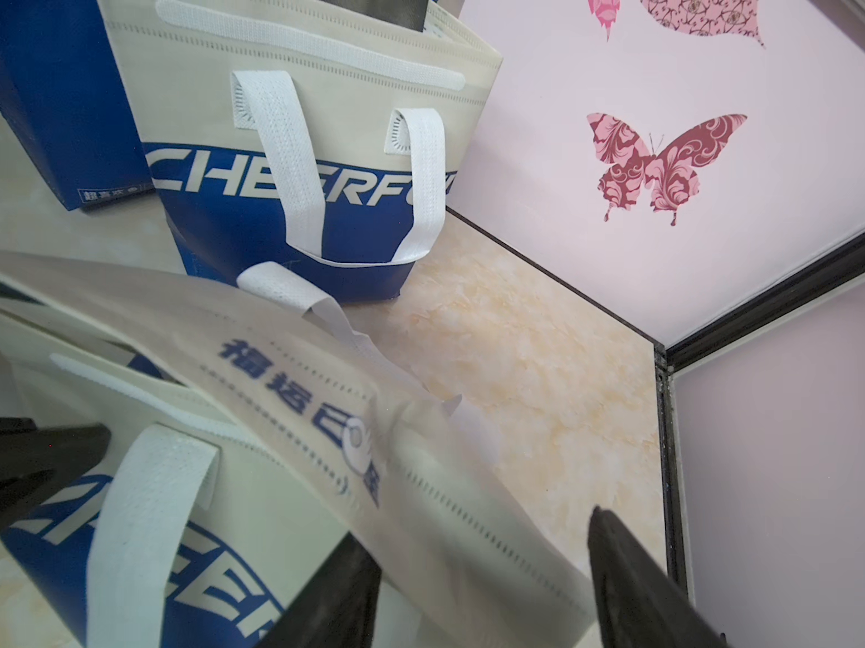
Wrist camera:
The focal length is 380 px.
**Report the distance the bag near (306,112) lies ahead of the fingertips along the gripper's heading. Measure in m. Leave out the unit.**
0.186

**How far should the hand move laterally to line up with the bag near (306,112)? Measure in m.**
left by 0.107

**What is the projected distance from the fingertips to the white handle strap near (154,497) along the approach direction? Measure in m. Leave out the unit.**
0.026

